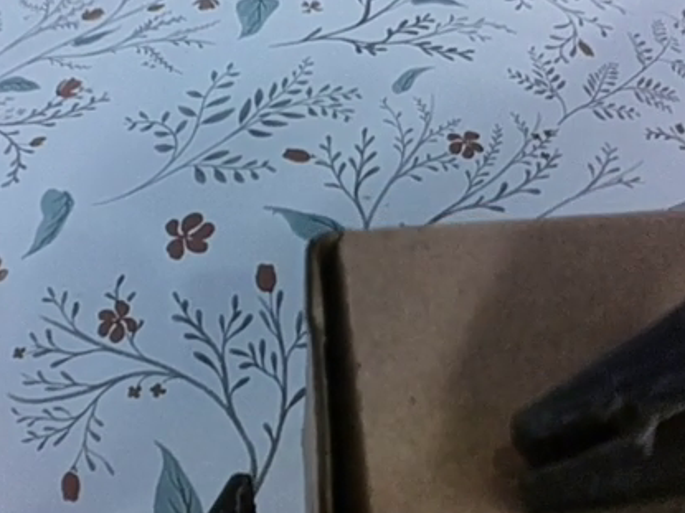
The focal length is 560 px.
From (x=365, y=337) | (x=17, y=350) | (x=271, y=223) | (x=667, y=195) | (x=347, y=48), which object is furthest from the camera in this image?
(x=347, y=48)

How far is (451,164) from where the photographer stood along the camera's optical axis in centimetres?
19.7

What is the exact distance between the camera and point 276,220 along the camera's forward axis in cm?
17.9

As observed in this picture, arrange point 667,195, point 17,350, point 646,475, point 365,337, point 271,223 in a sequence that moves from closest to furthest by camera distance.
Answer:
point 646,475, point 365,337, point 17,350, point 271,223, point 667,195

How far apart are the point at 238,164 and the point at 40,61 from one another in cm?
11.2

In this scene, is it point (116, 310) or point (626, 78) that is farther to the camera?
point (626, 78)

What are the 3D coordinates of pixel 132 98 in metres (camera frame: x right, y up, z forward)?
(-0.082, 0.061, 0.203)

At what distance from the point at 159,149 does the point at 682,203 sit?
0.203 metres

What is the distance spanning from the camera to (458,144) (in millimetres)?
202

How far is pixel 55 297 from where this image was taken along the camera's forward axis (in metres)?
0.158

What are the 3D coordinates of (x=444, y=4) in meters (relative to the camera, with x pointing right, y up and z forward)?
(0.051, 0.122, 0.252)

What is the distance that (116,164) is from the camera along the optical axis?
0.610ft

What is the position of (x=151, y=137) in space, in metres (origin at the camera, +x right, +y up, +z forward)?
(-0.070, 0.043, 0.193)

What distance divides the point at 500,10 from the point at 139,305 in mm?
216

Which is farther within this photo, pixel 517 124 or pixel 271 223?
pixel 517 124

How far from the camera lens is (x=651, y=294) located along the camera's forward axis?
0.067 metres

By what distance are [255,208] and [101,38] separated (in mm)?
120

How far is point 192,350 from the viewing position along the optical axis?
0.505ft

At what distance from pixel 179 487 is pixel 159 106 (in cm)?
13.9

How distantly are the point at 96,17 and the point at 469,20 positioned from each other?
0.583 feet

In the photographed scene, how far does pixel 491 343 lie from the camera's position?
0.063 m

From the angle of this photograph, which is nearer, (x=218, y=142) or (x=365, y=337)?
(x=365, y=337)

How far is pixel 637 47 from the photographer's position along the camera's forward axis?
25.2cm
